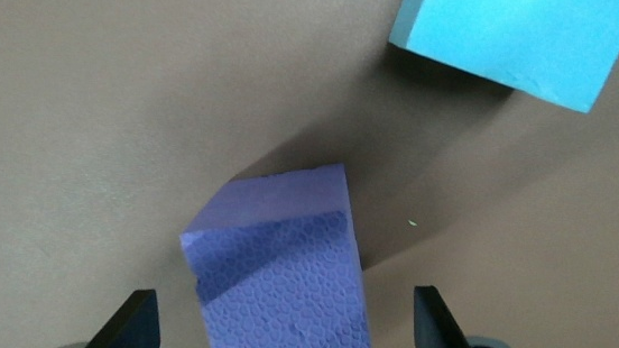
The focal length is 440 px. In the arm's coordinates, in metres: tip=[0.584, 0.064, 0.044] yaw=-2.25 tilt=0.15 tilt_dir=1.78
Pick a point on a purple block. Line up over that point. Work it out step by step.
Purple block: at (271, 249)
Where the gripper would land: (286, 292)
Error right in the picture ≈ -0.003 m
Error up in the picture ≈ 0.023 m
Picture right, in the arm's axes = (cos(yaw), sin(yaw)) = (cos(-2.25), sin(-2.25)) = (-0.628, -0.778)
Picture up, in the arm's axes = (-sin(yaw), cos(yaw)) = (0.778, -0.628)
Move = error right · picture right + error up · picture up = -0.003 · (-0.628, -0.778) + 0.023 · (0.778, -0.628) = (0.020, -0.012) m
Target = tip + move = (0.584, 0.064) + (0.020, -0.012) = (0.604, 0.052) m
Distance to move = √(0.020² + (-0.012)²) = 0.023 m
Lined up already (within 0.02 m)? 0.023 ≥ 0.02, so no
